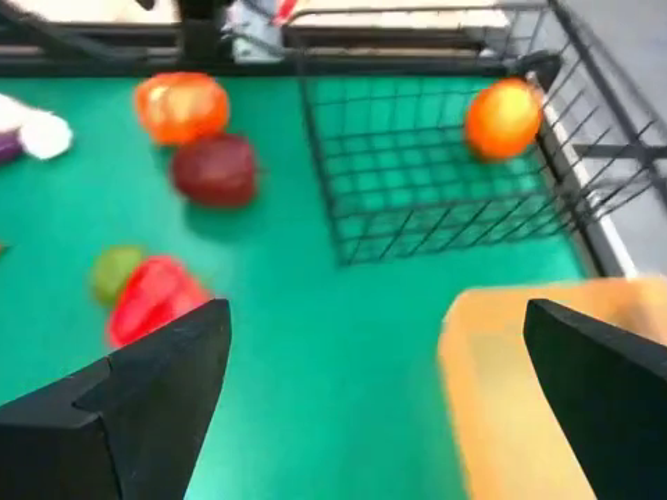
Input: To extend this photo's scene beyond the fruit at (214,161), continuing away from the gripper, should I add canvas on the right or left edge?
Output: left
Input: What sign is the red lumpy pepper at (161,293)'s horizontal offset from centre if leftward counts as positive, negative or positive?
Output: positive
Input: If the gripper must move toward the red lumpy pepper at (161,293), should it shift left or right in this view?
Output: left
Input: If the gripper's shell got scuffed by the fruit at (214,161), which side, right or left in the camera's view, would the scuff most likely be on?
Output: left
